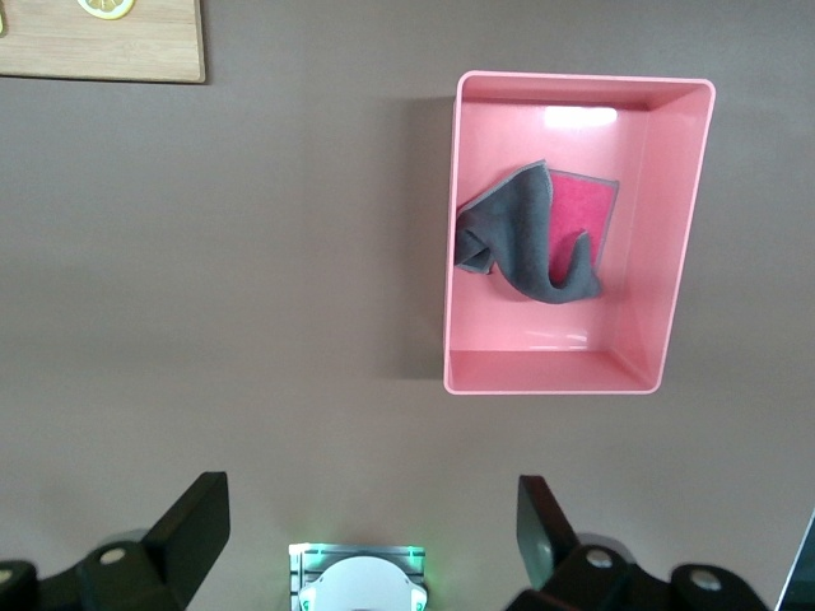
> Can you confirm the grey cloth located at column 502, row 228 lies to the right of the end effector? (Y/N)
Y
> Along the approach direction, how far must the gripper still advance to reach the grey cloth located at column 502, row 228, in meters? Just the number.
0.406
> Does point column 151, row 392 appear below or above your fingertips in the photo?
above
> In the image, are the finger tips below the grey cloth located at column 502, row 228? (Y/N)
Y
